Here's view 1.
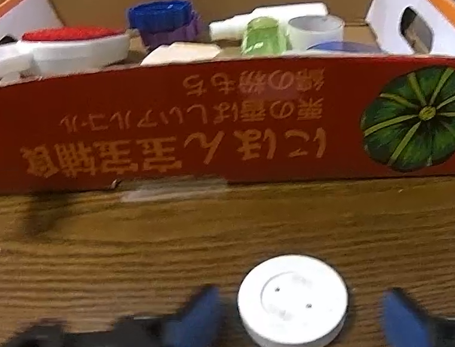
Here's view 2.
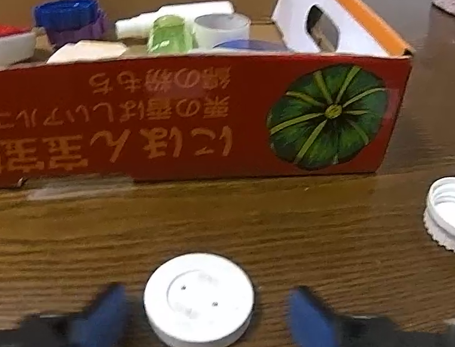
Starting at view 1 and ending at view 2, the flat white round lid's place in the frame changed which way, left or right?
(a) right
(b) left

(b) left

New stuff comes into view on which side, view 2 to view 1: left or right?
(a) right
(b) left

(b) left

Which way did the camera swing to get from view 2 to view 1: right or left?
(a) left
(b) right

(a) left

